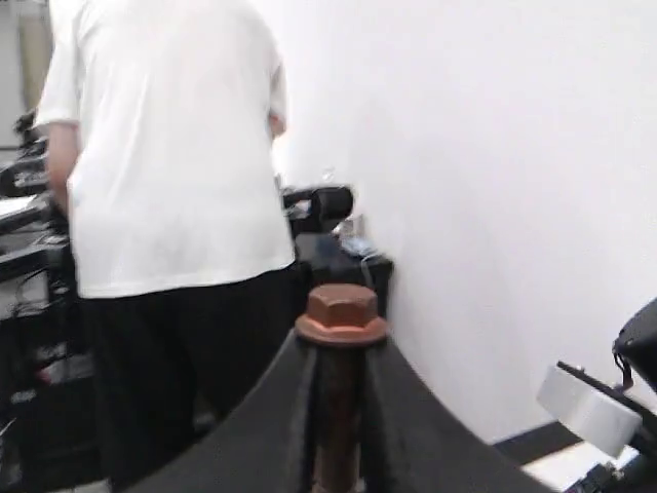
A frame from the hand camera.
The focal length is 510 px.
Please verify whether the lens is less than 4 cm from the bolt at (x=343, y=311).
no
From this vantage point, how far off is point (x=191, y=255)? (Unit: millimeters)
869 mm
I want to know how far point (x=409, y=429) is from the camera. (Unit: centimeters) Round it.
8 cm
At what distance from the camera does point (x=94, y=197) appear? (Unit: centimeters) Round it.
86 cm
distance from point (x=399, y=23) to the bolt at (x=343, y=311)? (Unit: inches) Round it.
45 in
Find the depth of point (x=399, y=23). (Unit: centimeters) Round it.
113 cm
